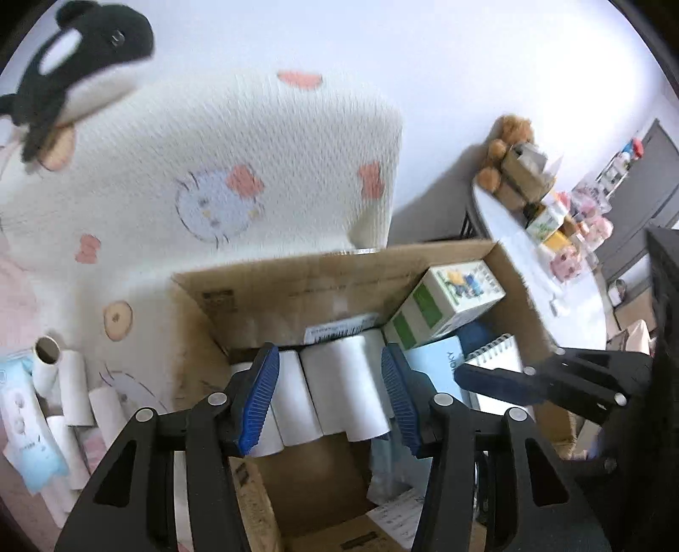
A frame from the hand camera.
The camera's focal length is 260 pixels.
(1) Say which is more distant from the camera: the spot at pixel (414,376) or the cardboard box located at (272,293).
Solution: the cardboard box located at (272,293)
